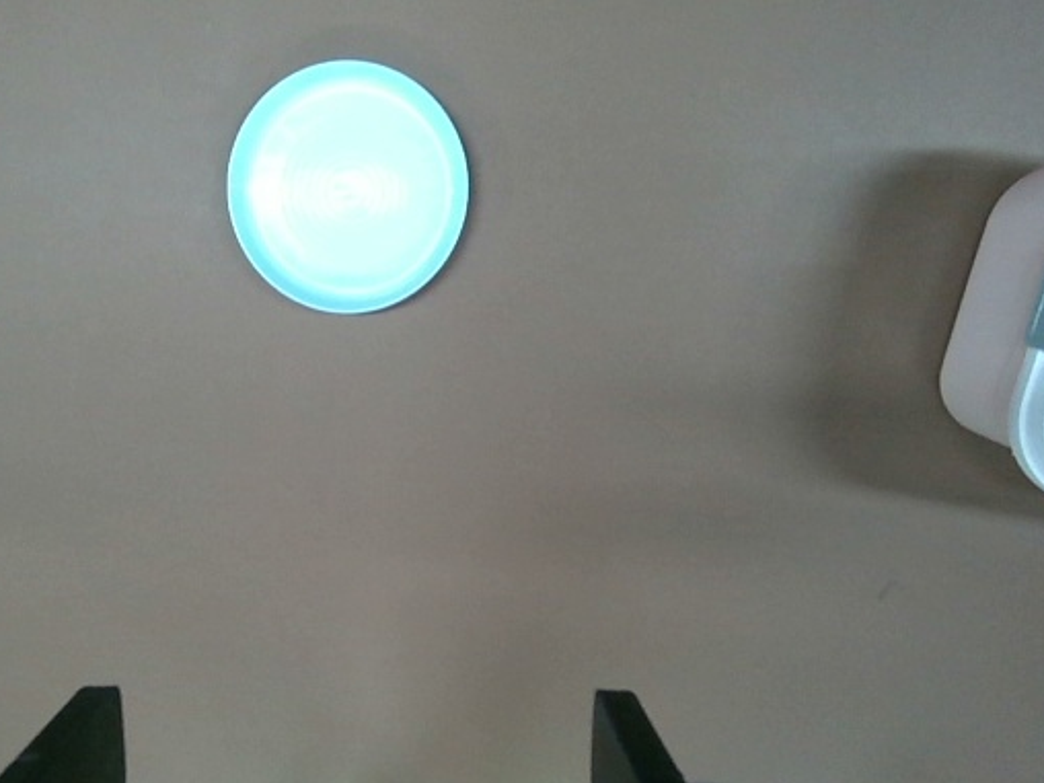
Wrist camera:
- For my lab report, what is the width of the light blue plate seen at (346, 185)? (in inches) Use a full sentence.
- To fit around the light blue plate seen at (346, 185), the fingers should spread 7.3 inches.
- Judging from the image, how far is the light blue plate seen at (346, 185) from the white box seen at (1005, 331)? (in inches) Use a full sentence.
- A straight line from the light blue plate seen at (346, 185) to the white box seen at (1005, 331) would be 18.2 inches long.
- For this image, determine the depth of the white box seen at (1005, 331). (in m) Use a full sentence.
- The estimated depth of the white box seen at (1005, 331) from the camera is 0.511 metres.
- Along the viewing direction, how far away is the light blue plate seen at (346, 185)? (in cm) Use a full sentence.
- The light blue plate seen at (346, 185) sits 60.9 centimetres from the camera.
